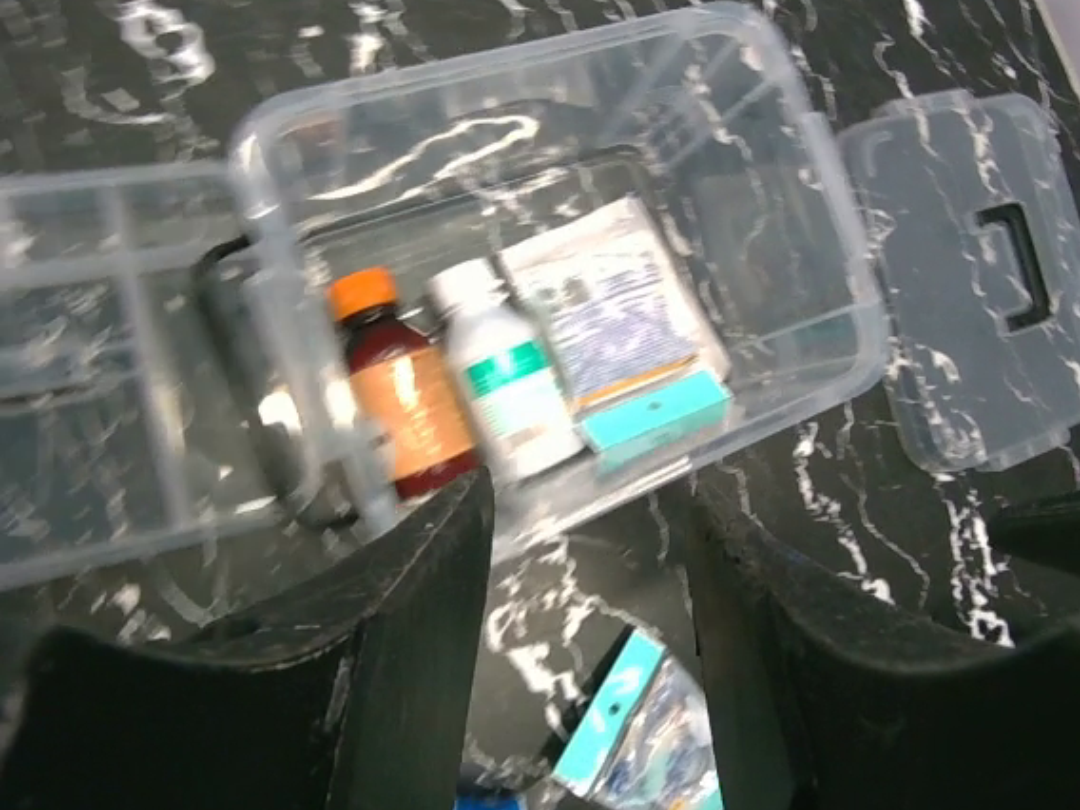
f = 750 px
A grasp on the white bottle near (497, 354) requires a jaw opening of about 4 cm.
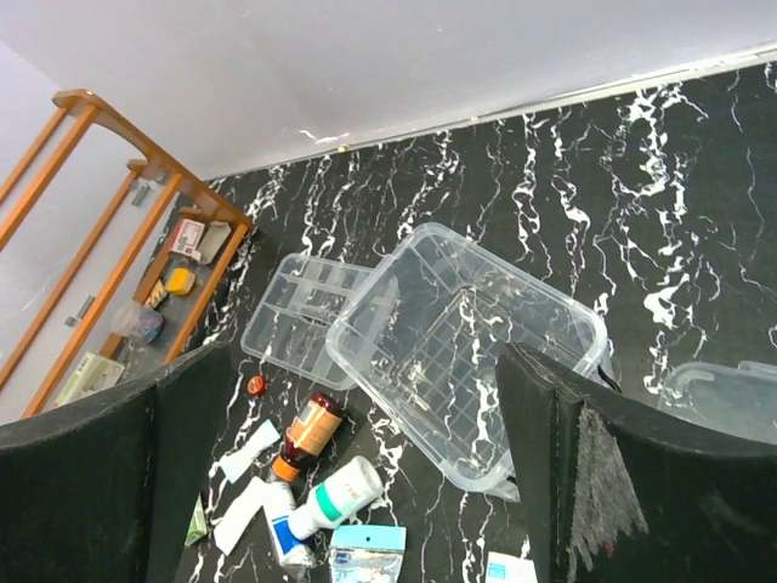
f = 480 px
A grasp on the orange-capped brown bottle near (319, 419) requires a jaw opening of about 4 cm.
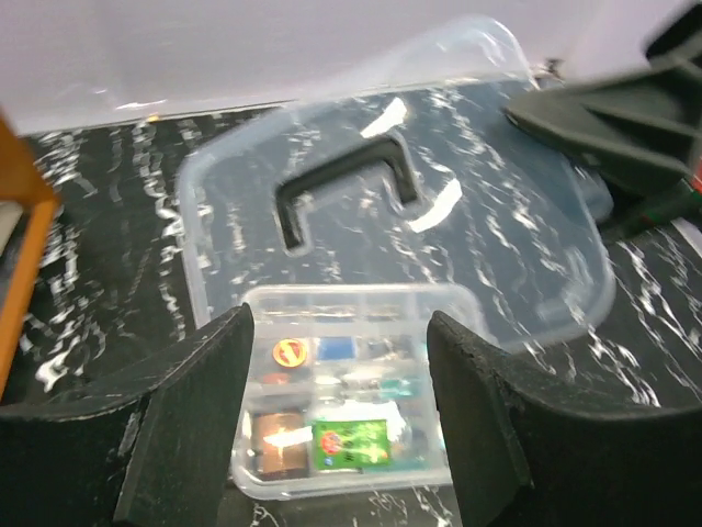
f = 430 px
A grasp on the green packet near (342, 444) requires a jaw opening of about 3 cm.
